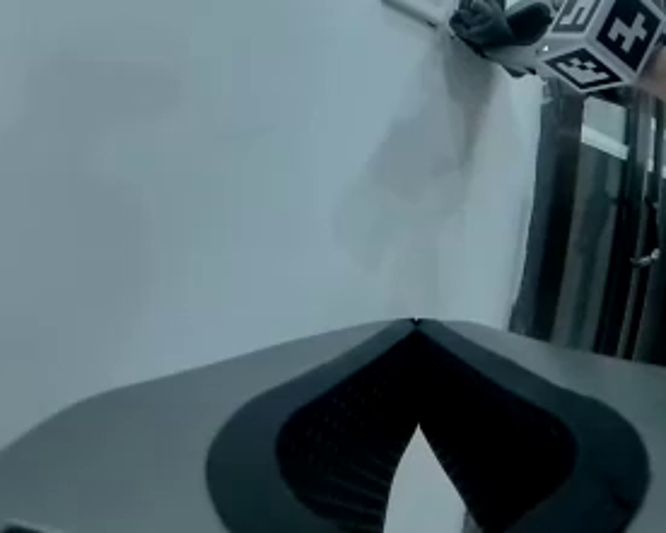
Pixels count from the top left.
Tell me how much more distant the spot at pixel <643, 326> is than the spot at pixel <230, 261>. (in inches) Round it. Write numbers in words. Forty-one inches.
Which is nearer to us in this shot, the spot at pixel <324, 39> or the spot at pixel <631, 8>? The spot at pixel <631, 8>.
Give me the depth of the spot at pixel <121, 305>. (in inches) Round it. Write numbers in words. Eleven inches.
Camera-to-spot at pixel <165, 143> range in inches? Round it. Write numbers in words. Ten inches.
From the camera, how far is the spot at pixel <396, 102> in inches? Round it. Write numbers in words. Thirteen inches.
Length of the straight line joining the spot at pixel <324, 39> and the spot at pixel <396, 102> in inches? Round it. Write numbers in words. Four inches.
Give the 3D distance separating the spot at pixel <121, 305> and the spot at pixel <643, 326>. (in inches) Round it. Write numbers in words. Seventy-three inches.
